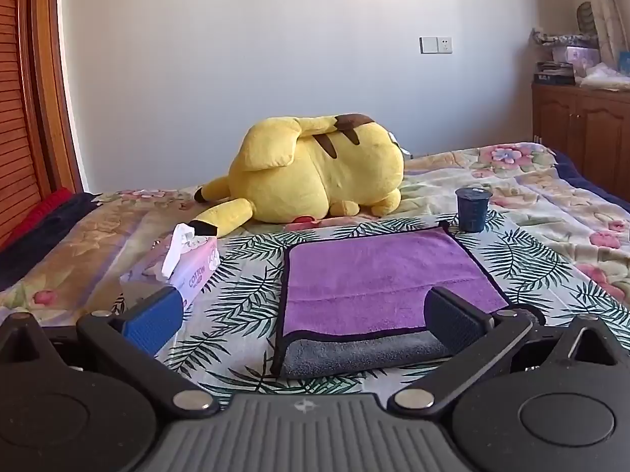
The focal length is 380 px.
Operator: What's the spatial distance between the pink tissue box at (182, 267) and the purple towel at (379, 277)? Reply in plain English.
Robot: Best guess: 26.5cm.
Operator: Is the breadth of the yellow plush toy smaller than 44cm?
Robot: Yes.
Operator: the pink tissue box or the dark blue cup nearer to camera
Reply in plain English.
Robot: The pink tissue box is closer.
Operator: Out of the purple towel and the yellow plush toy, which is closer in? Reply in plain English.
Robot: Closer: the purple towel
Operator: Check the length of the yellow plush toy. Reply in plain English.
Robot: Around 37.5cm long.
